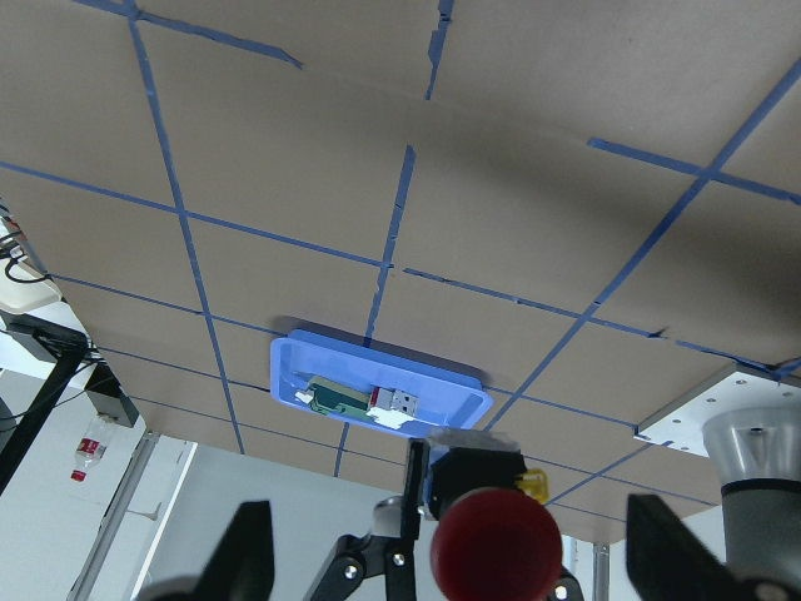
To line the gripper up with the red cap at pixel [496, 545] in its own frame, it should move 1.8 centimeters to the right and 2.3 centimeters down.
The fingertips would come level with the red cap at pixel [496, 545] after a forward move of 2.2 centimeters.
